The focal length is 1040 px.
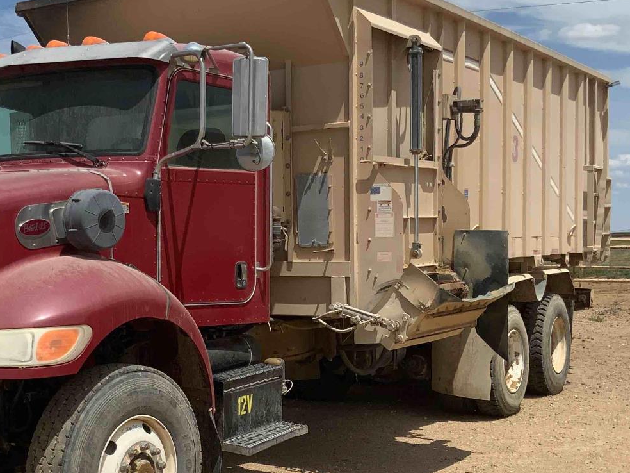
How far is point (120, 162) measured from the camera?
18.8 ft

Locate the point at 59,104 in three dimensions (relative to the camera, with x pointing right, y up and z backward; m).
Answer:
(-1.48, 0.77, -6.00)

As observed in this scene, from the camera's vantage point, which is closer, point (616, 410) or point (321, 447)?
point (321, 447)

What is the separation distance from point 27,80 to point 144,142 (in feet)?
3.07

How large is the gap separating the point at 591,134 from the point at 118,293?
30.2ft

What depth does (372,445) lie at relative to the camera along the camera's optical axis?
847cm

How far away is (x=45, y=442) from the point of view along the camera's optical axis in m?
4.64

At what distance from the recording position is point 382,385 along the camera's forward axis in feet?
34.6

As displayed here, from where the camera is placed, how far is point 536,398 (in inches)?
436

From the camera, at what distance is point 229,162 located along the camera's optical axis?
637 centimetres

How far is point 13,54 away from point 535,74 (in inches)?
234

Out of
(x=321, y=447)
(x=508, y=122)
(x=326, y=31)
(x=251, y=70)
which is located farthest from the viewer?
(x=508, y=122)

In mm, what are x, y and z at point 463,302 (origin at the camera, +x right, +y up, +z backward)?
(1033, -464, -7430)

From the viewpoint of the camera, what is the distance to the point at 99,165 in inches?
225

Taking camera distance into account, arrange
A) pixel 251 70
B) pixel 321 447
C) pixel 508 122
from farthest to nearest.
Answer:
pixel 508 122 → pixel 321 447 → pixel 251 70

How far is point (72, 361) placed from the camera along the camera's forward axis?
14.9 feet

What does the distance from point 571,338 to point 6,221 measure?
9304 millimetres

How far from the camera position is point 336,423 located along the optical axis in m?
9.36

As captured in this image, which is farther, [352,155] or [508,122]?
[508,122]

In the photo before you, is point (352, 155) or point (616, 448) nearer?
point (352, 155)

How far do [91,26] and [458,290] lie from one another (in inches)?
132

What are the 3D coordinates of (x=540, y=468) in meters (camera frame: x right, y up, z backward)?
(1.64, -1.70, -7.72)

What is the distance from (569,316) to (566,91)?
2.52 meters
